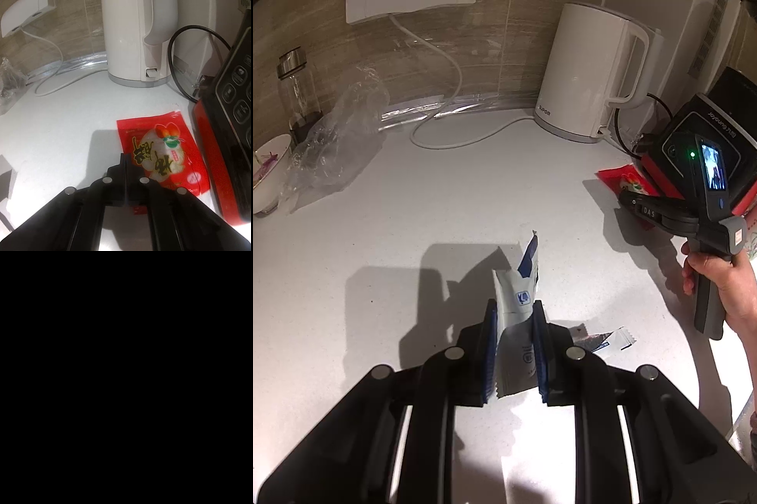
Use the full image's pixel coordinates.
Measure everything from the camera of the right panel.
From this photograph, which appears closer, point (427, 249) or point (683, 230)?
point (683, 230)

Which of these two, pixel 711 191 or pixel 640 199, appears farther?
pixel 640 199

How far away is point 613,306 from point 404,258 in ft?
0.73

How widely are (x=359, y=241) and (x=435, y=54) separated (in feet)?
1.06

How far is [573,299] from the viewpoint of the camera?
22.6 centimetres

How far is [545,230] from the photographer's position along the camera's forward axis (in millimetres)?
267

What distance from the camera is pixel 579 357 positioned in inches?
2.85

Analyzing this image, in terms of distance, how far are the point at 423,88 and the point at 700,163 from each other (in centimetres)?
42.8

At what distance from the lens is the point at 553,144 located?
369 millimetres

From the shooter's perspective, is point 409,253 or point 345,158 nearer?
point 409,253

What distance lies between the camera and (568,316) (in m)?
0.22

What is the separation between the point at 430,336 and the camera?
0.19m

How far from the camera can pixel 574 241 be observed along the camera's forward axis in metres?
0.26

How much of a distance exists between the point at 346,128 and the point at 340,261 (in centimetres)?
18.3

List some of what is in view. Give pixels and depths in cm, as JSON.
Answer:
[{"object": "white counter", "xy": [402, 217], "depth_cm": 25.9}]

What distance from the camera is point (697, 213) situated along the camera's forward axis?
0.16 meters

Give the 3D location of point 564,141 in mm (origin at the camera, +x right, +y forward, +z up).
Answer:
(104, 380, 197)

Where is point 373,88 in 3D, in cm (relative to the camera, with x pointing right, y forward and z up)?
(-17.4, 22.0, 21.2)
